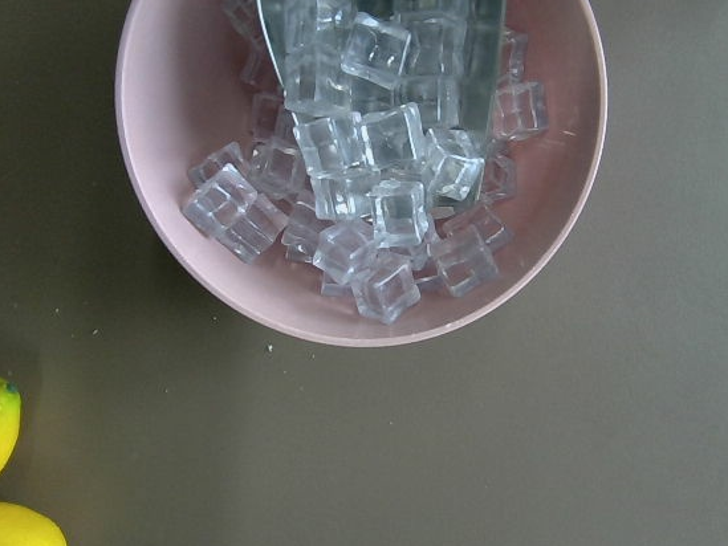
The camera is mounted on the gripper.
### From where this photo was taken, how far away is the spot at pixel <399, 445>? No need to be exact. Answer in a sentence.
The range from the camera to the spot at pixel <399, 445> is 368 millimeters.

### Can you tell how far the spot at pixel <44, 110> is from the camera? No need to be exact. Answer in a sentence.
Judging by eye, the spot at pixel <44, 110> is 339 millimeters from the camera.

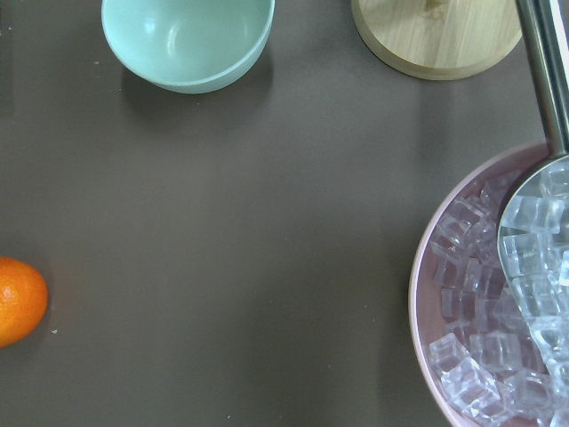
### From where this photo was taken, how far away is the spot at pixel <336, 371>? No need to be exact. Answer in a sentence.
The range from the camera to the spot at pixel <336, 371> is 321 millimeters.

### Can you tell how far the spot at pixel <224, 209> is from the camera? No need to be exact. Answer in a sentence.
Judging by eye, the spot at pixel <224, 209> is 347 millimeters from the camera.

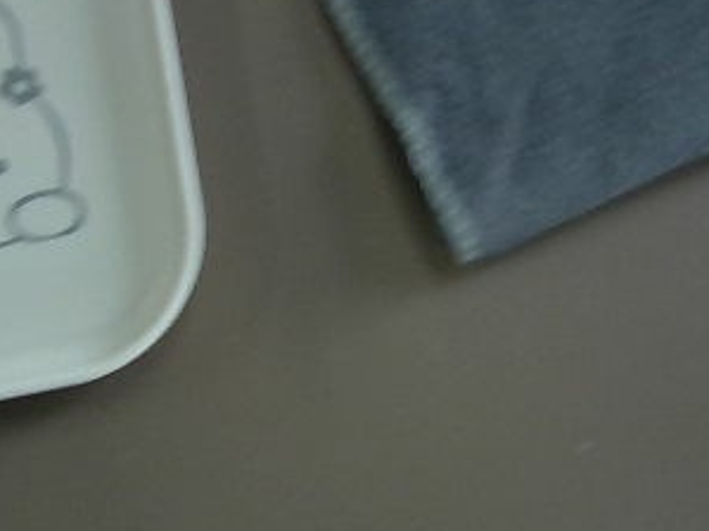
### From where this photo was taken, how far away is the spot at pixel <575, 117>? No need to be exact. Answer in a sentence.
The range from the camera to the spot at pixel <575, 117> is 266 millimeters.

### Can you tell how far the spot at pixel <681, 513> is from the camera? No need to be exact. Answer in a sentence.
Judging by eye, the spot at pixel <681, 513> is 272 millimeters from the camera.

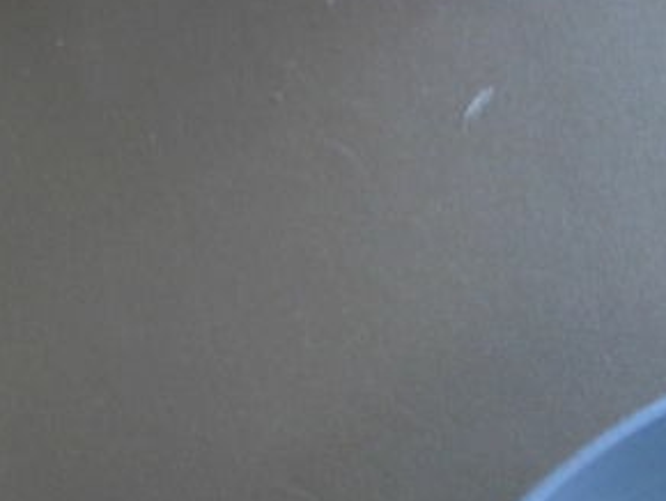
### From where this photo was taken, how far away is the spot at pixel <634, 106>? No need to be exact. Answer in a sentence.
The range from the camera to the spot at pixel <634, 106> is 229 millimeters.

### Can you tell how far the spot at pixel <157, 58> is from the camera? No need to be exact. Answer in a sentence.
Judging by eye, the spot at pixel <157, 58> is 203 millimeters from the camera.

